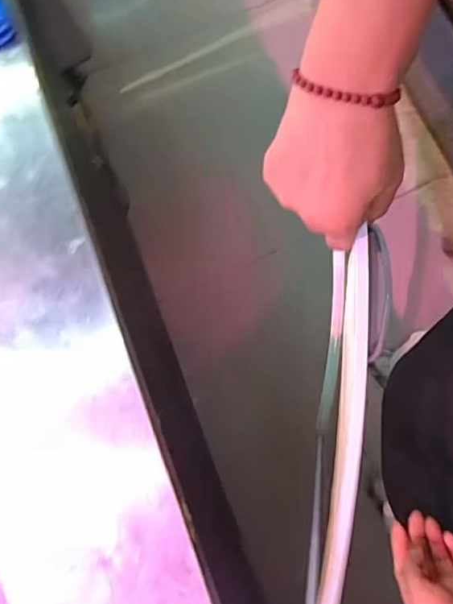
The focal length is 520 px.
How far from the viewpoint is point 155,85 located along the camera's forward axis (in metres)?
1.55

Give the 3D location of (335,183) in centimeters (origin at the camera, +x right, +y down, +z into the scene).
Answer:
(7.2, -7.5, 32.3)

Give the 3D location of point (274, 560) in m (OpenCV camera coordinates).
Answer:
(0.114, 0.567, 1.128)

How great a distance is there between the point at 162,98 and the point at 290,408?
38.59 inches

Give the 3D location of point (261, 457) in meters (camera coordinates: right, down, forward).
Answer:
(0.096, 0.390, 1.291)

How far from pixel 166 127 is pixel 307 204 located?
1.36 m

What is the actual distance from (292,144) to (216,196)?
140.0 cm

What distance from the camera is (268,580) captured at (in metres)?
1.09

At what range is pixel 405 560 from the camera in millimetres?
506

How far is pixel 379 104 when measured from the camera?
291 millimetres

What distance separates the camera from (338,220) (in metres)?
0.34

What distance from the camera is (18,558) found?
1.910ft

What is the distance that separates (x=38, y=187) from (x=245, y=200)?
112.2 cm

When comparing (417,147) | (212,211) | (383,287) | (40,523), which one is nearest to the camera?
(383,287)

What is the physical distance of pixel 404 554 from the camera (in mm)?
514

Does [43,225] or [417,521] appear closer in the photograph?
[417,521]

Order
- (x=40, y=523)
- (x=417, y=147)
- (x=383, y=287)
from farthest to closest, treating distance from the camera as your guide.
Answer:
(x=417, y=147) → (x=40, y=523) → (x=383, y=287)

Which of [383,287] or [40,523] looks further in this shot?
[40,523]

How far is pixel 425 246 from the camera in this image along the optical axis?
1393mm

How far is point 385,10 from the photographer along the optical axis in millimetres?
276

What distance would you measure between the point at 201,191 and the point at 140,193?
0.634 feet

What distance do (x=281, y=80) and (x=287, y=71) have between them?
3.2 cm
